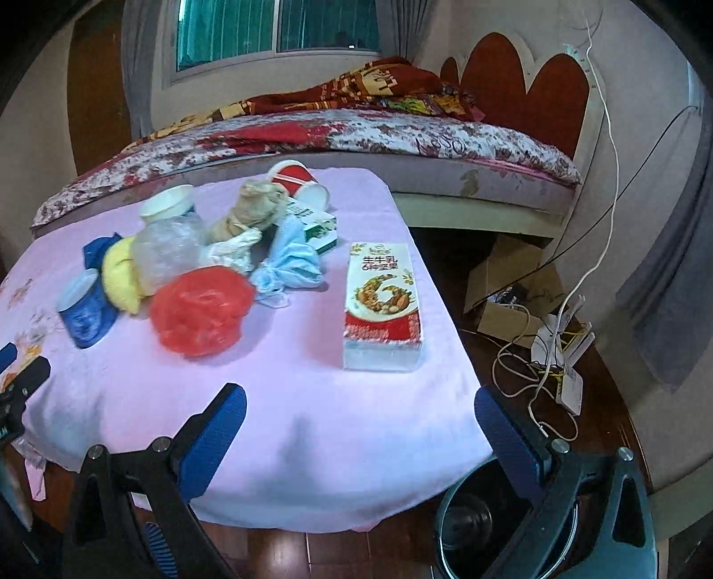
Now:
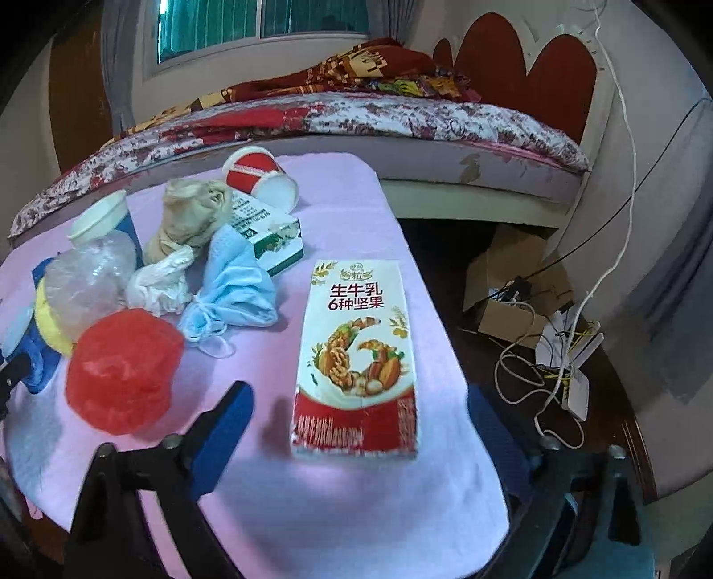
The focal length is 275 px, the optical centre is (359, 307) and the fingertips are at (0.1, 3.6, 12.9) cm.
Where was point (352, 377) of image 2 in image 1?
[379, 305]
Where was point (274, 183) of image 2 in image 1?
[312, 190]
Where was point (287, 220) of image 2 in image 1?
[327, 217]
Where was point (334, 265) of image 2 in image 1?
[364, 245]
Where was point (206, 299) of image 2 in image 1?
[272, 265]
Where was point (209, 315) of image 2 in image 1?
[273, 276]
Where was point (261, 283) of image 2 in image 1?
[312, 256]
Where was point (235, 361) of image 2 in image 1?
[290, 310]
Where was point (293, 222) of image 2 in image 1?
[332, 218]
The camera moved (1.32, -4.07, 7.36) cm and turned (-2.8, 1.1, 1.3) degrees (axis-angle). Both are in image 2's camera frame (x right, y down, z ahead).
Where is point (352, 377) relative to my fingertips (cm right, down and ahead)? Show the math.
Same point in image 1: (379, 305)
Lens distortion: small
Corrected for the turn = (379, 305) rotated by (2.8, -1.1, -1.3) degrees = (374, 291)
Parallax in y = 291 - 377 = -86 px
Pixels from centre = 291 - 307 = -16 px
Depth = (focal length * move down - pixels from centre * move ahead) / parallax = (275 * (-4.07) - (-16) * 7.36) / (-86) = (-1119.25 - (-117.76)) / (-86) = -1001.49 / (-86) = 11.6 cm
Right of the camera = (x - centre x) * depth / focal length = (352 - 359) * 11.6 / 275 = -0.3 cm
Down from the camera = (y - centre y) * depth / focal length = (377 - 307) * 11.6 / 275 = 3.0 cm
Offset = (right, down, depth) - fingertips = (-0.3, 3.0, 11.6) - (0.1, 3.6, 12.9) = (-0.4, -0.6, -1.3) cm
Between the fingers? yes
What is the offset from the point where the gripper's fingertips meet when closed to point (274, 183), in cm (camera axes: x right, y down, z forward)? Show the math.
Same point in image 1: (312, 190)
Lens distortion: too large to triangulate
Depth by eye ~ 23.3 cm
Right of the camera ~ -8.1 cm
Down from the camera ~ -11.8 cm
Offset = (right, down, depth) - fingertips = (-8.1, -11.8, 23.3) - (0.1, 3.6, 12.9) = (-8.2, -15.4, 10.4) cm
Between the fingers? no
